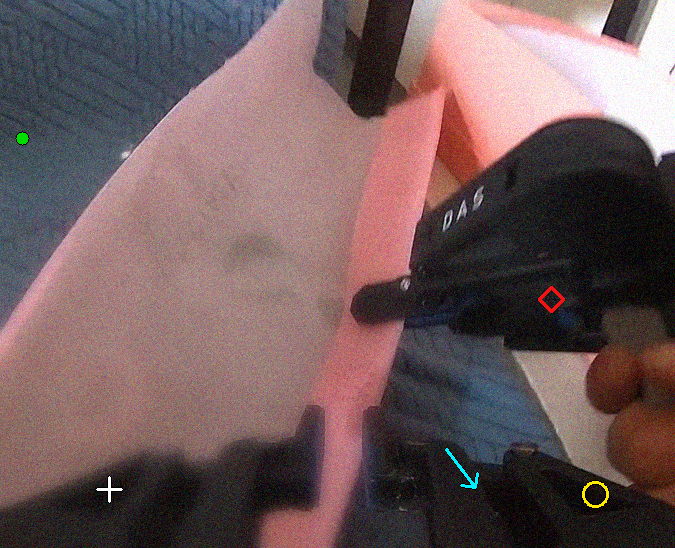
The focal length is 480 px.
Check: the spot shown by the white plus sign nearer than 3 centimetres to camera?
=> No.
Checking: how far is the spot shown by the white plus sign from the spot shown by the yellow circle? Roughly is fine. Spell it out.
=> Nine centimetres.
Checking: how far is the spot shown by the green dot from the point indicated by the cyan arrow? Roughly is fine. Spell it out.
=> Forty-four centimetres.
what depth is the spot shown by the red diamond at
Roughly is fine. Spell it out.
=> Thirteen centimetres.
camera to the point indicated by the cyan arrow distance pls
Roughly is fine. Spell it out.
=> Eight centimetres.
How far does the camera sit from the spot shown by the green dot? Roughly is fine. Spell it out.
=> Thirty-four centimetres.
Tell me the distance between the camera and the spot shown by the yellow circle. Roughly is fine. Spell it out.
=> Seven centimetres.
